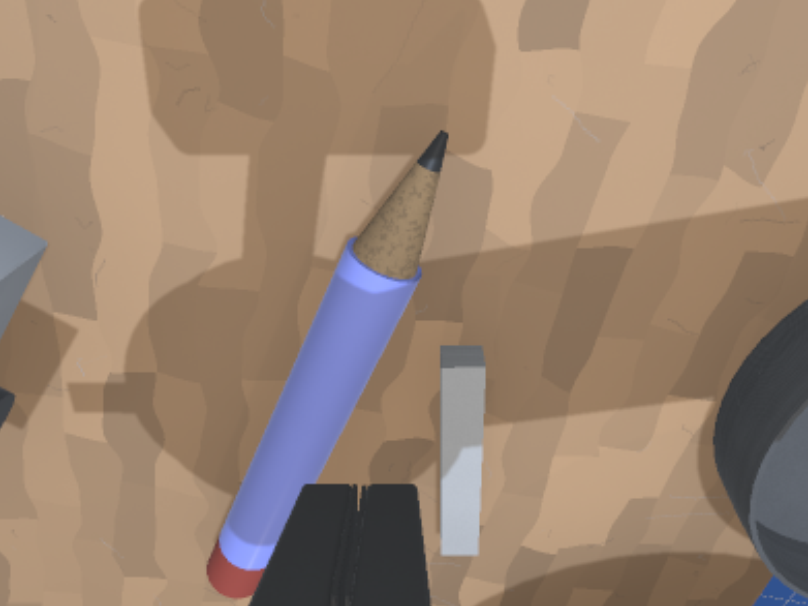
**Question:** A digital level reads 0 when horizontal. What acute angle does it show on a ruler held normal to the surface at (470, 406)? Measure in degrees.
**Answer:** 90

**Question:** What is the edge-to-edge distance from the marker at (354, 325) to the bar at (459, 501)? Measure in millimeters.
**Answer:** 14

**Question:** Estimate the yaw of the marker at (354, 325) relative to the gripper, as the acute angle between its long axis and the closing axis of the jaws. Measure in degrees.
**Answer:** 66

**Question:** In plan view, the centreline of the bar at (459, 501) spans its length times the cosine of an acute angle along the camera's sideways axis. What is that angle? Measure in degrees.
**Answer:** 88

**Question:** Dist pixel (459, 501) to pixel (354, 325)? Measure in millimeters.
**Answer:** 64

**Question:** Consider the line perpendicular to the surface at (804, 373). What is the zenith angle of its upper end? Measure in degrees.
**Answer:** 88

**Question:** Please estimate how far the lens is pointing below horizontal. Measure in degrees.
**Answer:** 60

